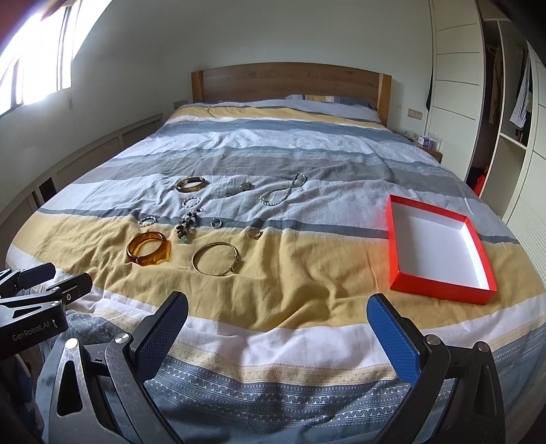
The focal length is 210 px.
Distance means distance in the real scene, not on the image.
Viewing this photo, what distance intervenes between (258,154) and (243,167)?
12.7cm

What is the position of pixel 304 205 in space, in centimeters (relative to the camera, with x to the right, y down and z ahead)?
(5.3, -5.5, 40.7)

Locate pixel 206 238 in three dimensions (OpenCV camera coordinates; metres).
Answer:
(-0.115, 0.009, 0.325)

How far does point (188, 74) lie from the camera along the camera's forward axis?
4.938 feet

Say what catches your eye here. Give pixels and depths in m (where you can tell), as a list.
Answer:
- silver chain (282,194)
- empty red box (439,246): 0.315 m
- wooden headboard (287,80): 1.493 m
- amber bangle (148,248)
- brown bangle (192,183)
- thin gold bangle (215,259)

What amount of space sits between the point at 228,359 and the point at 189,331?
0.054 metres

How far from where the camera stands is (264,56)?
4.561ft

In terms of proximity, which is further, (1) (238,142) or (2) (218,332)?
(1) (238,142)

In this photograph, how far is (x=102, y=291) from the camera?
0.231 metres

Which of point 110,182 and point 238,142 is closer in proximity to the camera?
point 110,182

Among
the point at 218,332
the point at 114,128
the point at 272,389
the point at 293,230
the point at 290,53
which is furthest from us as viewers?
the point at 290,53

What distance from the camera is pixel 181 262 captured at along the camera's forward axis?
28.3 cm

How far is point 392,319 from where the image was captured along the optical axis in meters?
0.080

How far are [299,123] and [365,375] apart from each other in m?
1.238

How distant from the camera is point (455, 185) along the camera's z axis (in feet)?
1.667

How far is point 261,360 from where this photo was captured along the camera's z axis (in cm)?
18.5

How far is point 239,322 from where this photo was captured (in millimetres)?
220

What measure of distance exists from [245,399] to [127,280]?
229 mm
